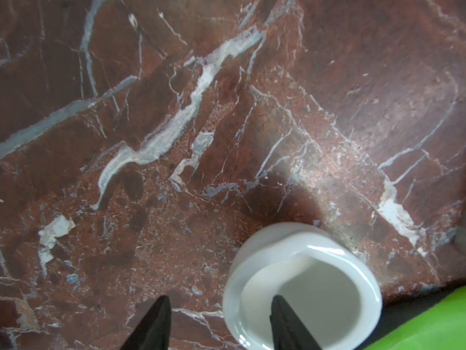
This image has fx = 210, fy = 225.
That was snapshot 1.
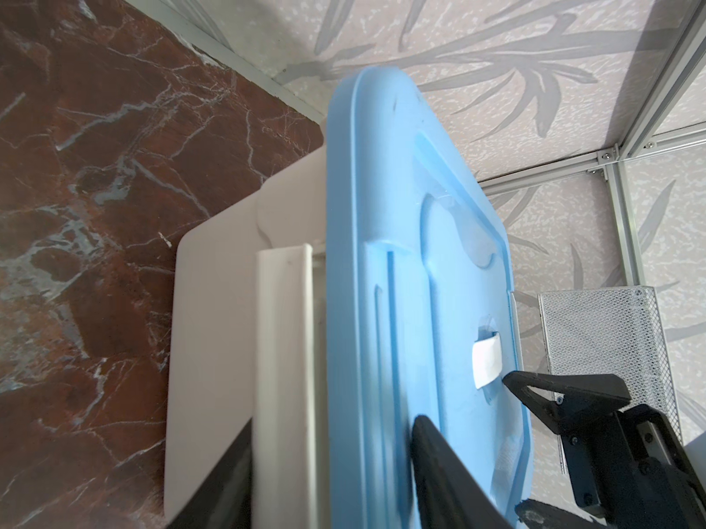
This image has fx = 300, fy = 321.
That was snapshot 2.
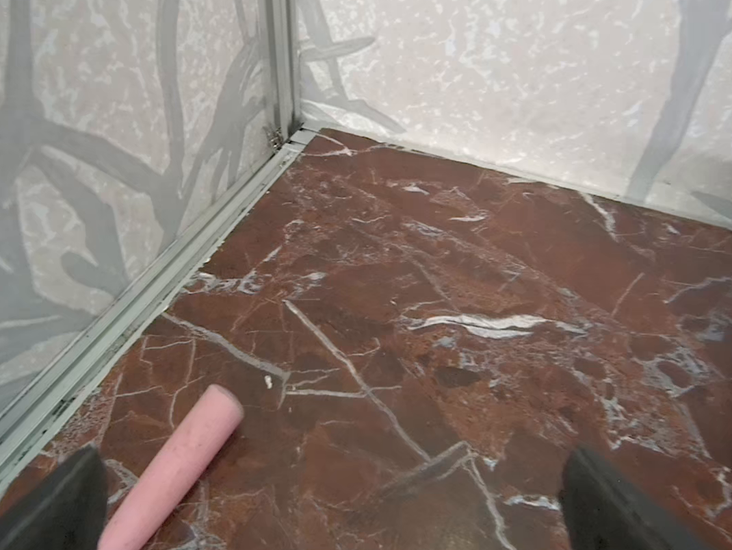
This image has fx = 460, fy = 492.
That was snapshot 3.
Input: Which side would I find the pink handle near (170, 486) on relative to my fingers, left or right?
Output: Going by the photo, left.
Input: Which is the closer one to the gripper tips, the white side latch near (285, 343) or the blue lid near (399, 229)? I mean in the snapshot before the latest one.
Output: Should be the white side latch.
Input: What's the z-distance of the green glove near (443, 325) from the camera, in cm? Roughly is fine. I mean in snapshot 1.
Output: Somewhere near 12 centimeters.
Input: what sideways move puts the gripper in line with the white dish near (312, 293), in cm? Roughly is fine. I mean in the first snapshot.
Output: 5 centimeters right.
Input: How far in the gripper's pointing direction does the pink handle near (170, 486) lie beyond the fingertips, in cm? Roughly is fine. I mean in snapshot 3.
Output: 9 centimeters ahead.
